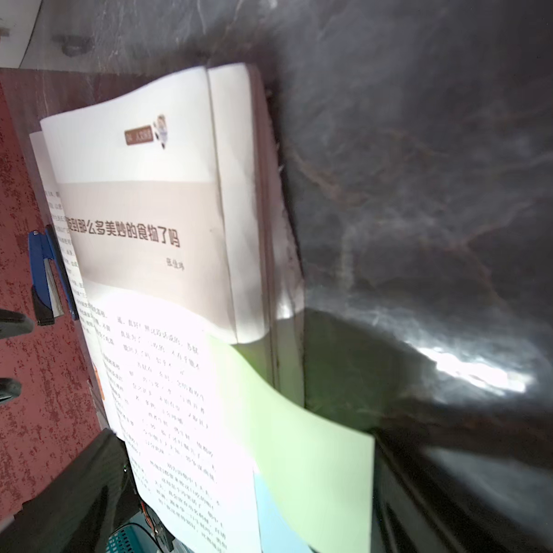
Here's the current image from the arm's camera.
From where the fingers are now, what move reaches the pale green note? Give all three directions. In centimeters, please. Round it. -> right 3, down 2 and back 0
